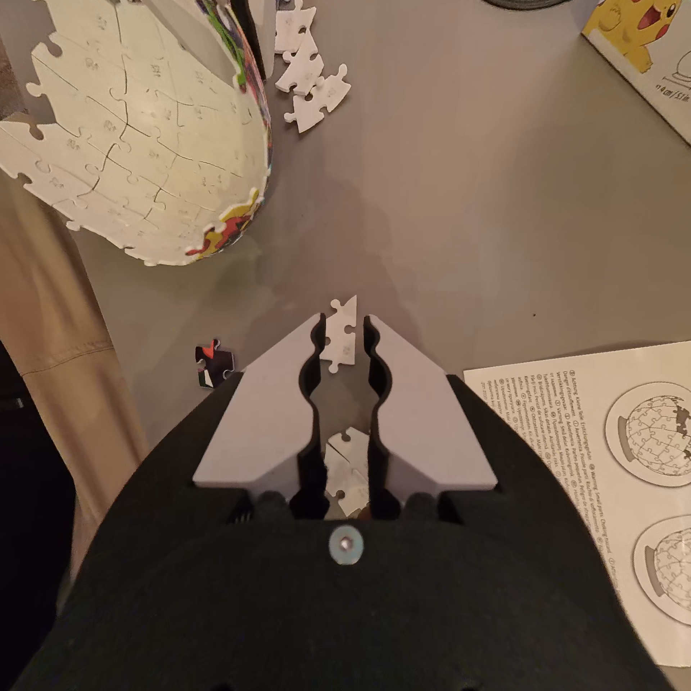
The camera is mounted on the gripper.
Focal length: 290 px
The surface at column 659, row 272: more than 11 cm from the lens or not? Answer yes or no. yes
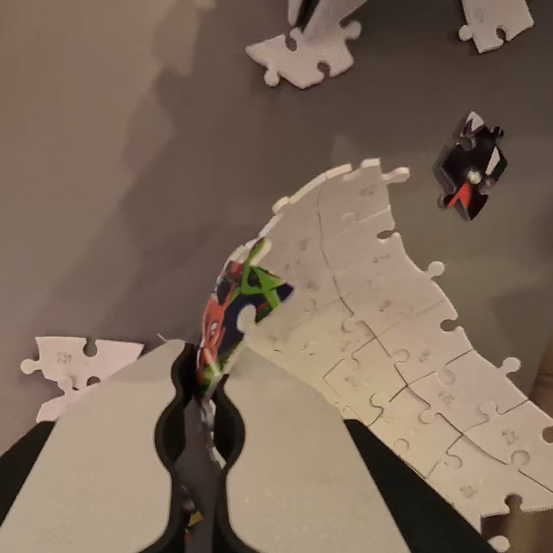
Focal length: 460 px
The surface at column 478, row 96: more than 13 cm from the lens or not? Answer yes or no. yes
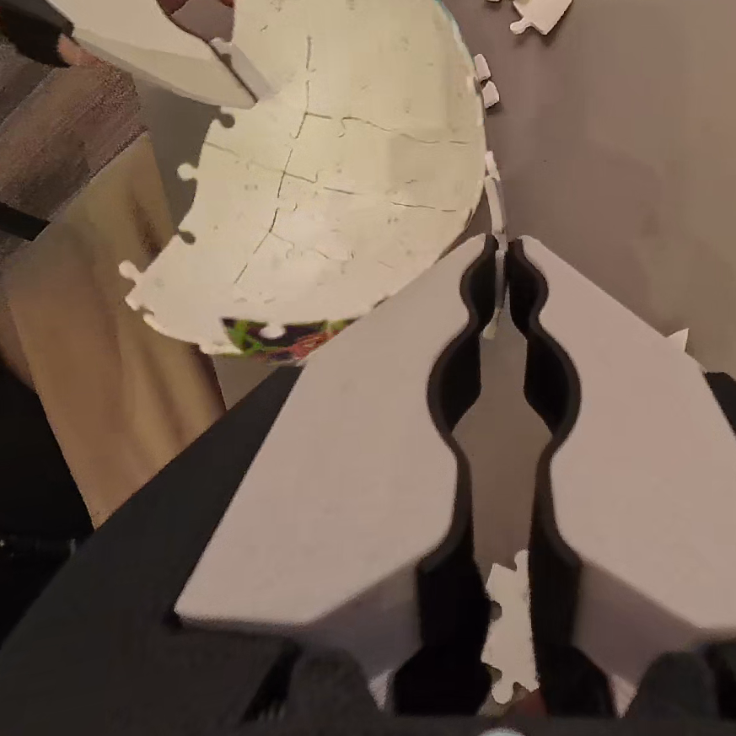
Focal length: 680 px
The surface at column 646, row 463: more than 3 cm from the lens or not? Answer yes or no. yes
